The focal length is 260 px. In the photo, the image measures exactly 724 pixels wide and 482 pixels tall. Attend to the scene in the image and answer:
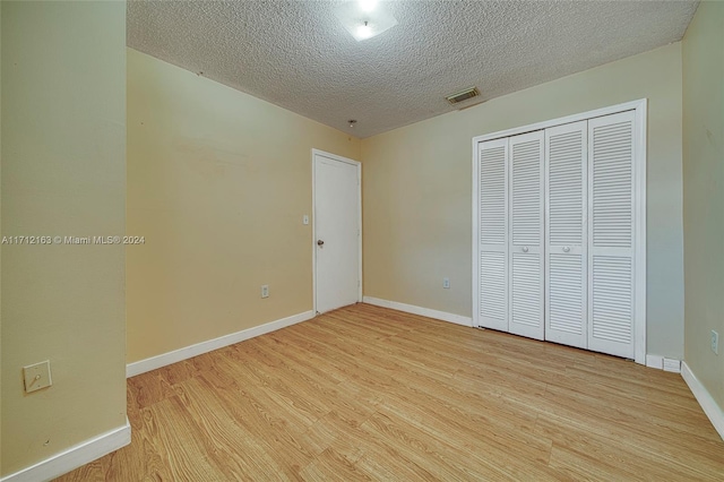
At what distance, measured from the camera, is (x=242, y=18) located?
66.4 inches

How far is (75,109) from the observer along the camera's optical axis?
121cm

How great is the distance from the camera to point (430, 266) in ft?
10.7

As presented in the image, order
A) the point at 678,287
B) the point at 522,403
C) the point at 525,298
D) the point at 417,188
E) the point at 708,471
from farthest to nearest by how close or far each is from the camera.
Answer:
the point at 417,188 → the point at 525,298 → the point at 678,287 → the point at 522,403 → the point at 708,471

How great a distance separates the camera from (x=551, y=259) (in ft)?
8.05

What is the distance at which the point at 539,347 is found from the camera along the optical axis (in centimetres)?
238

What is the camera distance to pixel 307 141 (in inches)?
126

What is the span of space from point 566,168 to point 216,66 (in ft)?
10.3

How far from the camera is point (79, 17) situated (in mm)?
1211

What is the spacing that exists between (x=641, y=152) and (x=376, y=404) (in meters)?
2.71

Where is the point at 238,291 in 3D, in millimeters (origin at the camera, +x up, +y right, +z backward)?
(-493, -1212, -2570)

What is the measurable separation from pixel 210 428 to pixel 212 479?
0.34 meters

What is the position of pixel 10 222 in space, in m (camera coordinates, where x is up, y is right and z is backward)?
(0.08, -1.44, -1.08)

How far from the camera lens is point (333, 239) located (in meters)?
3.55

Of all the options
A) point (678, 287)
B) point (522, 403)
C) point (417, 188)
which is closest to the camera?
point (522, 403)

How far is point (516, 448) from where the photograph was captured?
4.18 ft

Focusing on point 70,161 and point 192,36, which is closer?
point 70,161

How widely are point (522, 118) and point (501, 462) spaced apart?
2.78m

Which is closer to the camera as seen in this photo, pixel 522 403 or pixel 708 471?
pixel 708 471

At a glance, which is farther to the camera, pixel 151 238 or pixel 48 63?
pixel 151 238

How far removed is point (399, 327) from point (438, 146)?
2.17m

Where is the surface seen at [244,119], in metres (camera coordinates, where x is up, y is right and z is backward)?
(1.21, -1.17, -2.62)

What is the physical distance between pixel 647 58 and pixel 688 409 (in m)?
2.45
